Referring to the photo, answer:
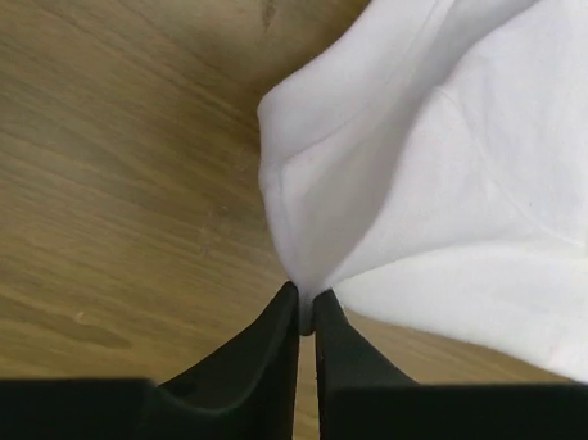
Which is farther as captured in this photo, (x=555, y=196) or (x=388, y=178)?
(x=555, y=196)

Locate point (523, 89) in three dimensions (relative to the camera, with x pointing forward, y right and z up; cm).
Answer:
(21.7, 10.2, 5.8)

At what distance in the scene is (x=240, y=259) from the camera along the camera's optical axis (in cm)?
22.8

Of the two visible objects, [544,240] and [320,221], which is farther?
[544,240]

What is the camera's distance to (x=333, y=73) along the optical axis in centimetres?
20.2

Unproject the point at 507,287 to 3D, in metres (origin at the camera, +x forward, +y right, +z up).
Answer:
(0.251, 0.110, -0.035)

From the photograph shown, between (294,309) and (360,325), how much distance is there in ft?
0.447

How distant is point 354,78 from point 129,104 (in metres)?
0.090

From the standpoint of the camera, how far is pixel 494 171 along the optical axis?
223 millimetres

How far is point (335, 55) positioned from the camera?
0.200m

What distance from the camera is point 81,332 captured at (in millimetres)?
227

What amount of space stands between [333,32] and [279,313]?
133 mm

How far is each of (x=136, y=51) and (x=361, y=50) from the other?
8.7 centimetres

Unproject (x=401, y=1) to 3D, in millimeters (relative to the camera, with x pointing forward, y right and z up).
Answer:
(196, 42, 86)

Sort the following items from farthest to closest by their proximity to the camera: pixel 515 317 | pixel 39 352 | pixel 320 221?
pixel 515 317
pixel 39 352
pixel 320 221

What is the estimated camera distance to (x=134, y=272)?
0.222m

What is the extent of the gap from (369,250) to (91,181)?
117 mm

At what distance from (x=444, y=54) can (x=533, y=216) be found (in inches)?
3.55

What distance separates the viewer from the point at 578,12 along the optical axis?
0.210 m

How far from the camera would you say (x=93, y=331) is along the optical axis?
0.228 metres

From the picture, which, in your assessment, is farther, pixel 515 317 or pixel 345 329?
pixel 515 317

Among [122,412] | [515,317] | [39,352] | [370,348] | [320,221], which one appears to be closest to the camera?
[122,412]

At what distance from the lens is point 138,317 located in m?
0.229
